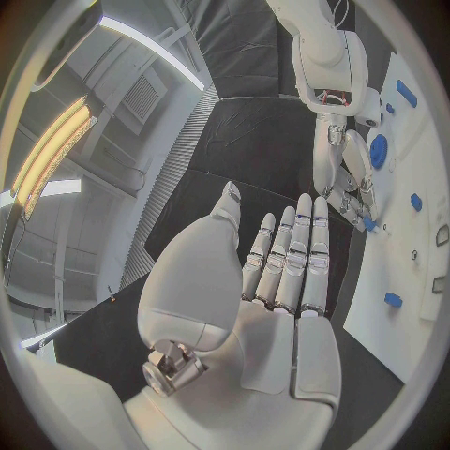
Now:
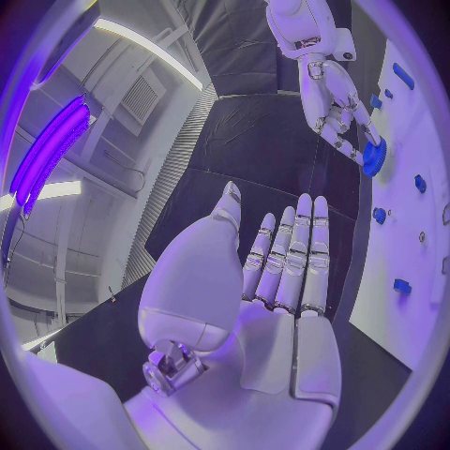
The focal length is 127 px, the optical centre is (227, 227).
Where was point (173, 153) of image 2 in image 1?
[174, 153]
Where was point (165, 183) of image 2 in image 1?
[165, 183]
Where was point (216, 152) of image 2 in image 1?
[216, 154]
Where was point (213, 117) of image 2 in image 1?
[214, 119]
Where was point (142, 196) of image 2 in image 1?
[141, 195]
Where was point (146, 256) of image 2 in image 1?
[145, 256]
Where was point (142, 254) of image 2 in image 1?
[142, 254]
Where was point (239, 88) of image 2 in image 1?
[240, 90]
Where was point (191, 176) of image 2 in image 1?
[191, 178]
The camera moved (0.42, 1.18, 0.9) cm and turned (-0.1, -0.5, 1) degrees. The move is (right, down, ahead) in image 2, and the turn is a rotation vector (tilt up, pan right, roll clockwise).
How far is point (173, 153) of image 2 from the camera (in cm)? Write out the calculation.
In image 1: (174, 153)
Lens distortion: too large to triangulate
Depth ≈ 133.5 cm
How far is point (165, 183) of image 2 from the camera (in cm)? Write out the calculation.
In image 1: (165, 183)
Lens distortion: too large to triangulate
Depth ≈ 126.9 cm
